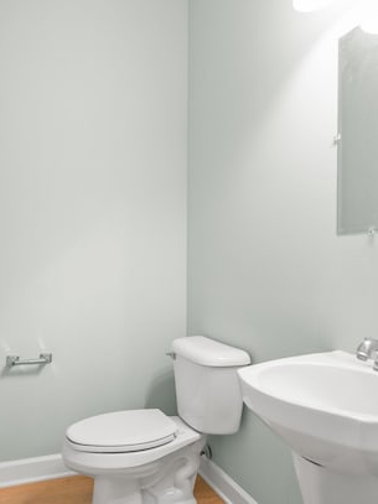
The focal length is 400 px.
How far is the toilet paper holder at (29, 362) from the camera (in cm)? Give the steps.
Opposite edges: (5, 362), (52, 359)
Actual size ≈ 22.0 cm
Apparent size = sqrt((52 - 5)^2 + (362 - 359)^2) = 47 px
Depth = focal length * actual size / apparent size = 400 * 22.0 / 47 = 187.2 cm
